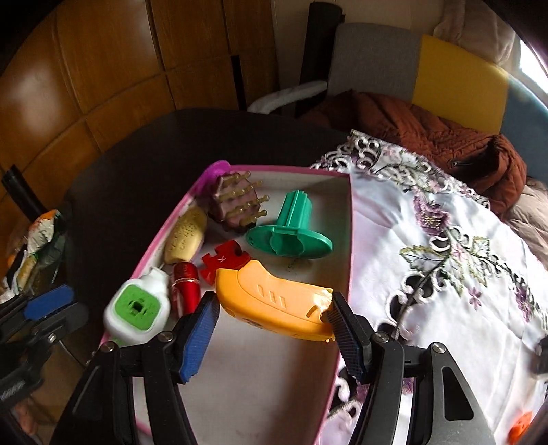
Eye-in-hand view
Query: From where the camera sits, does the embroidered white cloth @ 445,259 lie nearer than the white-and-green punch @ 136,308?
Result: No.
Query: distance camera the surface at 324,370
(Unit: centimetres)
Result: Estimated at 13.2cm.
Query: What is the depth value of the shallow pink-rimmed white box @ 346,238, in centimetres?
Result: Roughly 18.3cm from the viewpoint.
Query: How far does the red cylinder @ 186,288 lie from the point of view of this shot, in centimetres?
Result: Somewhere near 16.5cm.
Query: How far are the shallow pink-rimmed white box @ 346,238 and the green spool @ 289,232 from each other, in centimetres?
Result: The distance is about 5.4cm.
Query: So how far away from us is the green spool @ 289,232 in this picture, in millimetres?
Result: Maybe 172mm.
